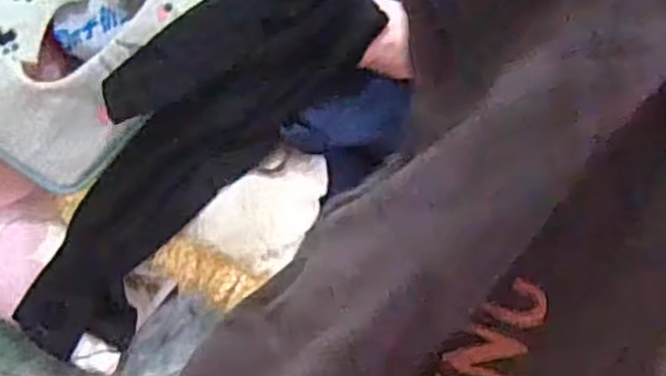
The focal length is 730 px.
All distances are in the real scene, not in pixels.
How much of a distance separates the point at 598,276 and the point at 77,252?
660mm

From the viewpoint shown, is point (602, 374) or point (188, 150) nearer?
point (602, 374)

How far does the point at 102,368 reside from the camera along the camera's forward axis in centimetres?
80.5

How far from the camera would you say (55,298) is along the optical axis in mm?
821

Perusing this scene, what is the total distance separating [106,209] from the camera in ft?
2.682

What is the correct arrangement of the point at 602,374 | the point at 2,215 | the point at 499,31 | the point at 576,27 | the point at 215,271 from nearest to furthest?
the point at 576,27, the point at 499,31, the point at 602,374, the point at 215,271, the point at 2,215

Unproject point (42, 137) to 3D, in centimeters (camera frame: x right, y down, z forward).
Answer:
(-31.7, -5.5, 78.7)

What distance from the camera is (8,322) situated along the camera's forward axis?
0.848 metres

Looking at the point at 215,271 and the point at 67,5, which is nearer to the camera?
the point at 215,271

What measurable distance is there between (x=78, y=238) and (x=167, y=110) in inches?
7.05

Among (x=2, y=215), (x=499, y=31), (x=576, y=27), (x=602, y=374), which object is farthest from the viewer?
(x=2, y=215)

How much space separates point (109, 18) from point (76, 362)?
1.301 ft

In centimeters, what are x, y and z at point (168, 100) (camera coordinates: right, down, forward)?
(-18.0, -9.6, 79.8)

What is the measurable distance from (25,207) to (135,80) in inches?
8.59

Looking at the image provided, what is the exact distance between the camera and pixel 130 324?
811 mm

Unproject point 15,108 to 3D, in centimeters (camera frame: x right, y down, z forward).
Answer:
(-34.0, -8.5, 77.1)

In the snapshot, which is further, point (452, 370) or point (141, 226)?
point (141, 226)

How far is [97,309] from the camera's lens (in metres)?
0.812

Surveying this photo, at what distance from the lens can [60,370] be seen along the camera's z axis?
832 mm

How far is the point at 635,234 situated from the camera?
0.281 m

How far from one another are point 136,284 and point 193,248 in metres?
0.103

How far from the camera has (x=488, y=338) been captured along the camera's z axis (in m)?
0.321

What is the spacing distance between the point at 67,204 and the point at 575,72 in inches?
27.43
